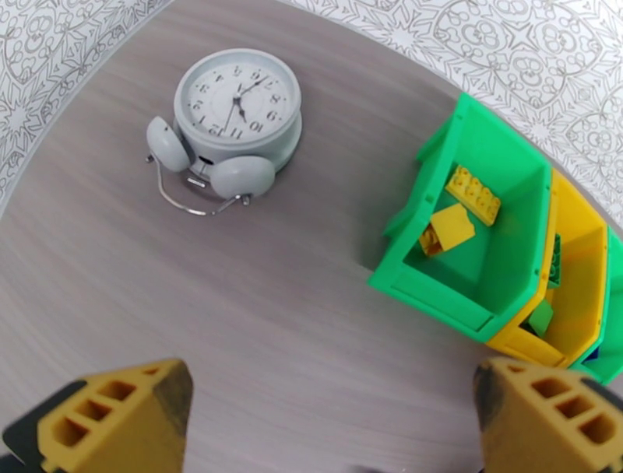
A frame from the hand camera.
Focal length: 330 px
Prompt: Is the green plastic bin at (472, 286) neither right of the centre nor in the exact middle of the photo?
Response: no

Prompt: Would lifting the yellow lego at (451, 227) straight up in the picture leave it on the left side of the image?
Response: no

